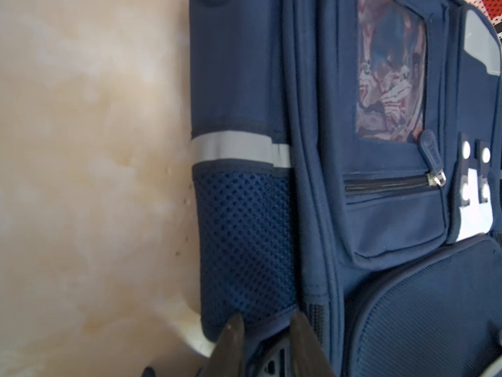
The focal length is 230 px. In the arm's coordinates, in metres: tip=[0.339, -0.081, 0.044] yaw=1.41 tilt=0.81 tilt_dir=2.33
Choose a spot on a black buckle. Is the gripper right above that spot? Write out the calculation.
Black buckle: at (270, 369)
Going straight down, the gripper lands at: (265, 325)
Gap right in the picture ≈ 0.001 m
Gap up in the picture ≈ -0.015 m
Picture right, in the arm's axes = (cos(yaw), sin(yaw)) = (cos(1.41), sin(1.41)) = (0.160, 0.987)
Picture up, in the arm's axes = (-sin(yaw), cos(yaw)) = (-0.987, 0.160)
Move = gap right · picture right + gap up · picture up = 0.001 · (0.160, 0.987) + (-0.015) · (-0.987, 0.160) = (0.015, -0.001) m
New position = tip + move = (0.339, -0.081) + (0.015, -0.001) = (0.354, -0.082) m
Distance to move = √(0.015² + (-0.001)²) = 0.015 m
Lined up (within 0.02 m)? 0.015 < 0.02, so yes
